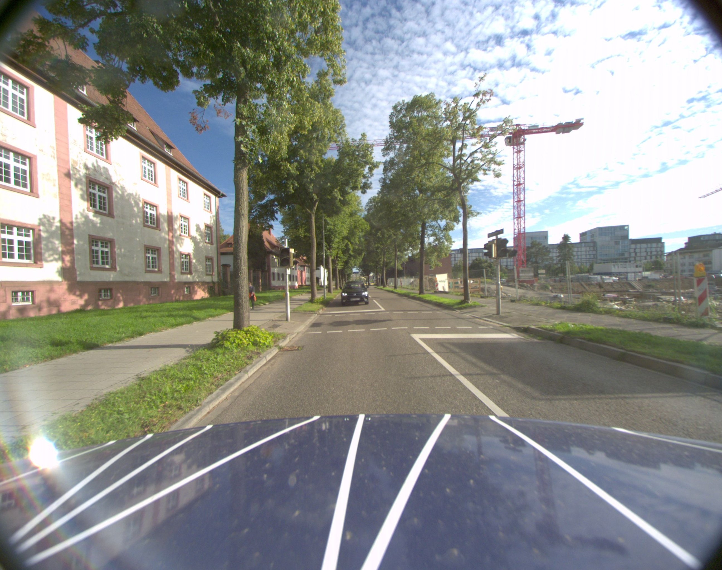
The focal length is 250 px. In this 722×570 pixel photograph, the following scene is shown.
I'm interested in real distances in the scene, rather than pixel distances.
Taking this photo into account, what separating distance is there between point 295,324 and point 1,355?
275 inches

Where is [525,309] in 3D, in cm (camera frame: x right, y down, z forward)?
(763, 100, 1185)

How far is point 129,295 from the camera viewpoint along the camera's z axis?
1673cm

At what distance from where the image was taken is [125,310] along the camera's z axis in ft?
44.3

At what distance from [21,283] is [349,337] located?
15.3 meters

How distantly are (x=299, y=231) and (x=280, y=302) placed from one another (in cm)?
853

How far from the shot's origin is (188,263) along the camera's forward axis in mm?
23123

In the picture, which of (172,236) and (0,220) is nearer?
(0,220)

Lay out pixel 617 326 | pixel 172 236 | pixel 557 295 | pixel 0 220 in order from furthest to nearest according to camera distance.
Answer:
pixel 557 295, pixel 172 236, pixel 0 220, pixel 617 326

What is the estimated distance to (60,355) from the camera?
5458mm

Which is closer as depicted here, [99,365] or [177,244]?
[99,365]

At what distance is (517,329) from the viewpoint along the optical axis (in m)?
8.15

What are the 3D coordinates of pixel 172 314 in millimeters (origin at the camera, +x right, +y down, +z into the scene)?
(-8647, 1225, 11514)

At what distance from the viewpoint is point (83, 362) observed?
212 inches

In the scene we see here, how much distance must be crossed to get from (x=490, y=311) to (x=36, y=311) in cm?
2117

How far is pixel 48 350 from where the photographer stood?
5.67 meters

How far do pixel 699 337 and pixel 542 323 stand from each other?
318 cm

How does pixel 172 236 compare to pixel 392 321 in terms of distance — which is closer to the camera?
pixel 392 321

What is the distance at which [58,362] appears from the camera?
5.26 metres

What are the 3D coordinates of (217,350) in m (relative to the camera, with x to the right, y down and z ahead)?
(-3.07, 1.33, 5.37)

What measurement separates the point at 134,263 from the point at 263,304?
9253 mm

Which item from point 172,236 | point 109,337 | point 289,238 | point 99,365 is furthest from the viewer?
point 289,238

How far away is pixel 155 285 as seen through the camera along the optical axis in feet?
62.0
